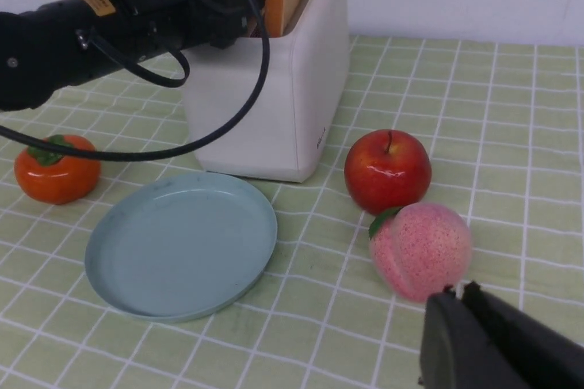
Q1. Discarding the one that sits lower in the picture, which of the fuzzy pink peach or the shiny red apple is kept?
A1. the shiny red apple

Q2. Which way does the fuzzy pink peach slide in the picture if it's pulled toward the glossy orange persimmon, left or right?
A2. left

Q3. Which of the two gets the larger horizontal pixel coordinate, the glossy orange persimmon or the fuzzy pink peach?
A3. the fuzzy pink peach

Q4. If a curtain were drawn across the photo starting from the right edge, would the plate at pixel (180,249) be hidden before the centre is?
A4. no

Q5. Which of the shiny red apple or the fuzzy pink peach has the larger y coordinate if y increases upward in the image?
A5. the shiny red apple

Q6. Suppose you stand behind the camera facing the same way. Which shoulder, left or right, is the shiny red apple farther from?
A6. left

